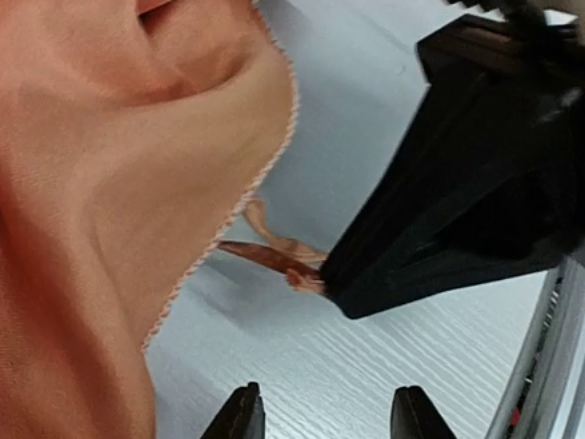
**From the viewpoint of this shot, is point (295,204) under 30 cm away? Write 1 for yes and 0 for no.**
1

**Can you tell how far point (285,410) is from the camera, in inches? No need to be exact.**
~7 in

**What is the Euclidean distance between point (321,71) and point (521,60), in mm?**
~152 mm

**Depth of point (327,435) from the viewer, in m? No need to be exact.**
~0.17 m

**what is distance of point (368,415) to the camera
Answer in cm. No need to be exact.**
~18 cm

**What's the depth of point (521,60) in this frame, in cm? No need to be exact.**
~11 cm

